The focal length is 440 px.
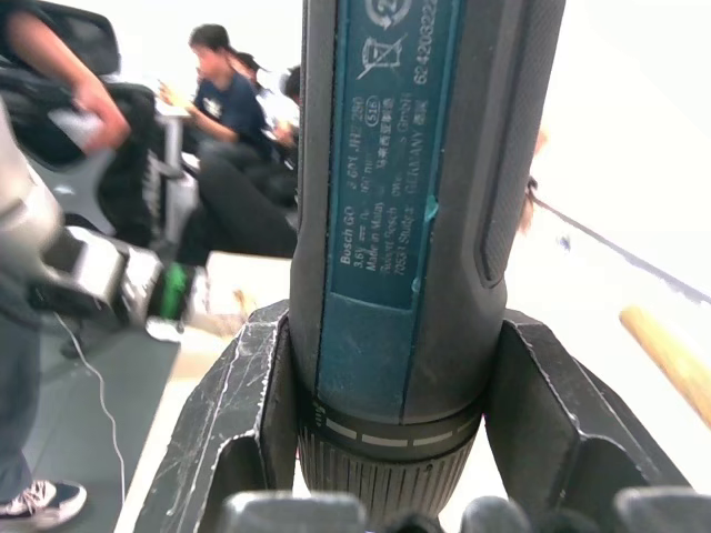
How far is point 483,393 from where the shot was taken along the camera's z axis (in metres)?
0.08

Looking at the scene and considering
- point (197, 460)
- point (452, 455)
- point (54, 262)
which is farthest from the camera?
point (54, 262)

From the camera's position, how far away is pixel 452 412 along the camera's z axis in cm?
7.2

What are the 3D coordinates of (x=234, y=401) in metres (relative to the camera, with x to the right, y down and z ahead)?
(-0.016, 0.019, 0.060)

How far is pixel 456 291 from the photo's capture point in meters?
0.06

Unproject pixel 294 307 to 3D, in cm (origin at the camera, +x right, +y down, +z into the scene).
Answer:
(-1.0, 0.7, 7.2)

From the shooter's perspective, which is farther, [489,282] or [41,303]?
[41,303]

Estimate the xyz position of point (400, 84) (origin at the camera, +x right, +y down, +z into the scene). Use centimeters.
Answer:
(0.6, -2.2, 5.5)

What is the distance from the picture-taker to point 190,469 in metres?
0.05

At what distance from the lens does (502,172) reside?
5.9 cm

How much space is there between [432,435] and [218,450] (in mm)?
36

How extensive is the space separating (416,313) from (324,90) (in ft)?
0.11

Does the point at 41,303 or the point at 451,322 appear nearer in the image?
the point at 451,322

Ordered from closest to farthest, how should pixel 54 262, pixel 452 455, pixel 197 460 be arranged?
pixel 197 460 → pixel 452 455 → pixel 54 262

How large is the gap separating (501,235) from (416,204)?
0.01 metres

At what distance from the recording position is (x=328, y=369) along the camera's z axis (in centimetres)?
7.0

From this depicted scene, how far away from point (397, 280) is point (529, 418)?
0.03m

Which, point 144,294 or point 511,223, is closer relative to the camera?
point 511,223

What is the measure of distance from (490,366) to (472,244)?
2.7 centimetres

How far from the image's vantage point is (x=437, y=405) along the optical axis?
7.0 centimetres

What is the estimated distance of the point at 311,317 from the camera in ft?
0.23

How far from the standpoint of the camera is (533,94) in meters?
0.06
